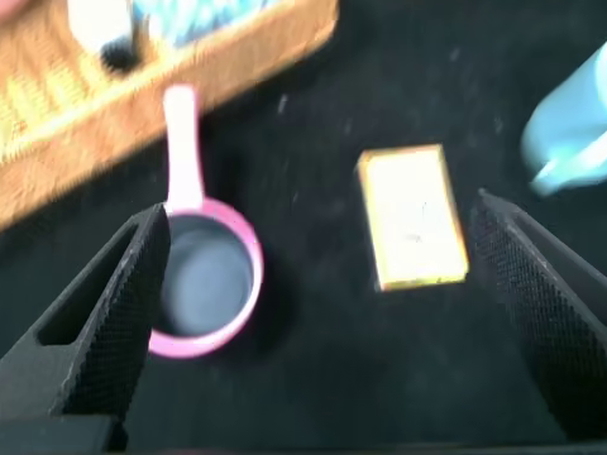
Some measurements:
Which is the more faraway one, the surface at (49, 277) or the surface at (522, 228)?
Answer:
surface at (49, 277)
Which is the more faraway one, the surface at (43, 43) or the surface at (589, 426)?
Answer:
surface at (43, 43)
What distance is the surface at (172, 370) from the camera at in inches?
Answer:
10.7
